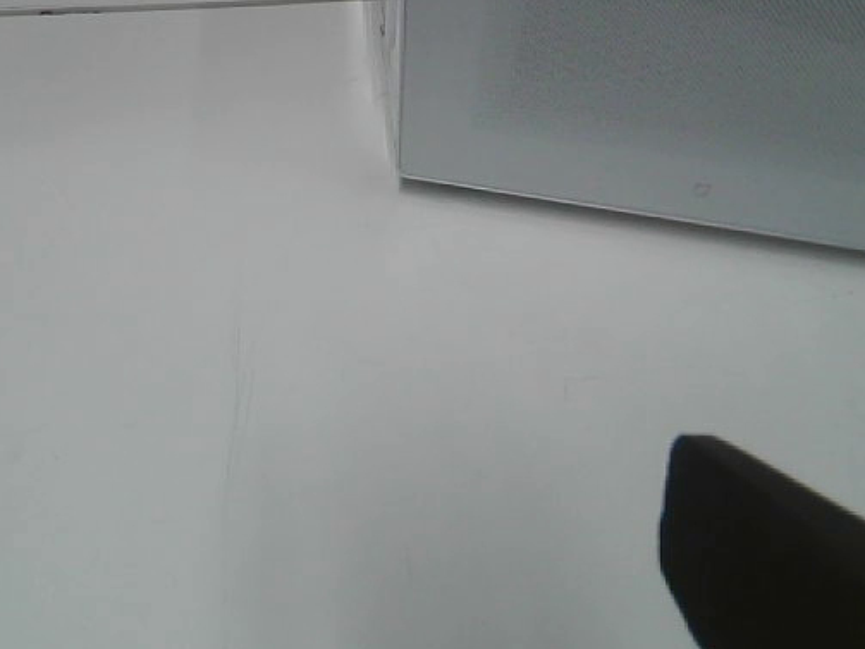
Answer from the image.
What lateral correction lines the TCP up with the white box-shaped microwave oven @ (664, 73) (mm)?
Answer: right 172 millimetres
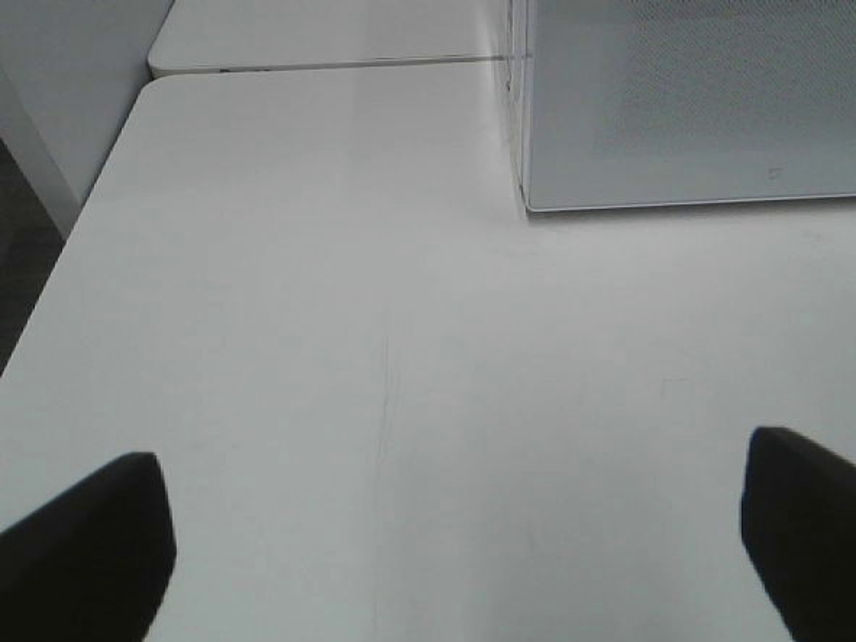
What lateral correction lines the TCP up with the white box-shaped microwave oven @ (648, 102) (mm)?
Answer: right 126 millimetres
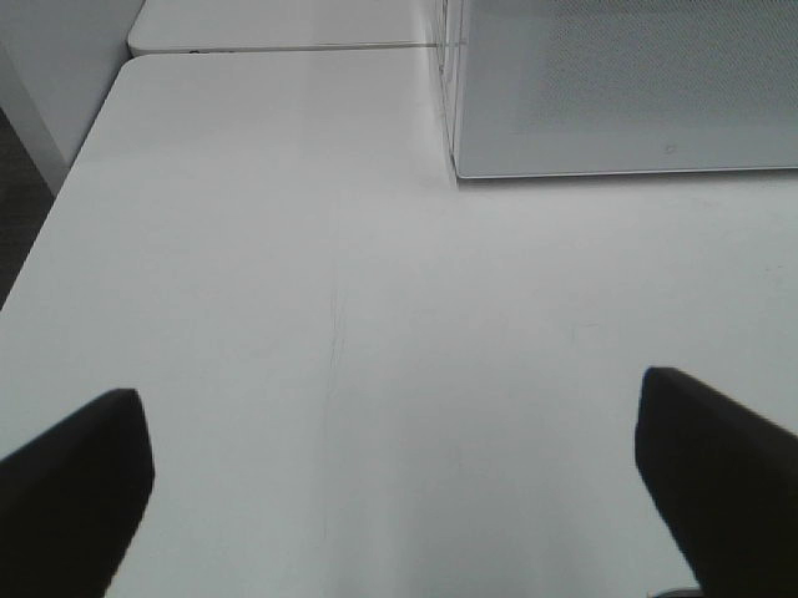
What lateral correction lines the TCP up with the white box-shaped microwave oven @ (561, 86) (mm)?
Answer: right 127 millimetres
